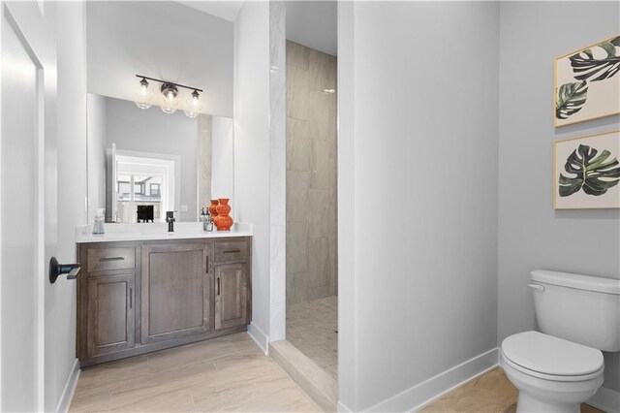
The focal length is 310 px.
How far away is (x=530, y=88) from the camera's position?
1962mm

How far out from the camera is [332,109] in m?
3.63

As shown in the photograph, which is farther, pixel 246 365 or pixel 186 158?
pixel 186 158

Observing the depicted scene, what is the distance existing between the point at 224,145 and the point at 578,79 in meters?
2.69

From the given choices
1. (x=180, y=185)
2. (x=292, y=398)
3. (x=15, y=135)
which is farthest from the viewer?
(x=180, y=185)

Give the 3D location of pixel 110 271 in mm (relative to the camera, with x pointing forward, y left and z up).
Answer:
(2076, 1355, -445)

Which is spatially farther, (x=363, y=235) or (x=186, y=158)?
(x=186, y=158)

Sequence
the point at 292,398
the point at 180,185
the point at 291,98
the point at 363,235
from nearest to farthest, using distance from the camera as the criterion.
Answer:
1. the point at 363,235
2. the point at 292,398
3. the point at 180,185
4. the point at 291,98

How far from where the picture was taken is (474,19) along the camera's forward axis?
1952mm

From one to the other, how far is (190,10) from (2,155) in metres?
2.95

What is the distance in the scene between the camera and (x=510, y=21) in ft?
6.76

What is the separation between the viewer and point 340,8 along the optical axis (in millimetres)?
1509

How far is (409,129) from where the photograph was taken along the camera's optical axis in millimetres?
1621

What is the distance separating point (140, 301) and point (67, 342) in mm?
499

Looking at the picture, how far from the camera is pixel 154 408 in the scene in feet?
5.37

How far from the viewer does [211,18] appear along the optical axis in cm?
294

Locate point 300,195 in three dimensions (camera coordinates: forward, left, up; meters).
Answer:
(3.39, 0.10, 0.12)

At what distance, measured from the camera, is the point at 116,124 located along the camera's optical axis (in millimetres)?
2568

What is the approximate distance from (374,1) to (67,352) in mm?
2456

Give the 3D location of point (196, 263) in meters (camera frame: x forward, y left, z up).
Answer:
(2.38, 0.89, -0.44)

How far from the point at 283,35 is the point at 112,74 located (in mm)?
1464

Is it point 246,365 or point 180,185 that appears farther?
point 180,185

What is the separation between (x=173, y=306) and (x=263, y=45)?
2135 millimetres
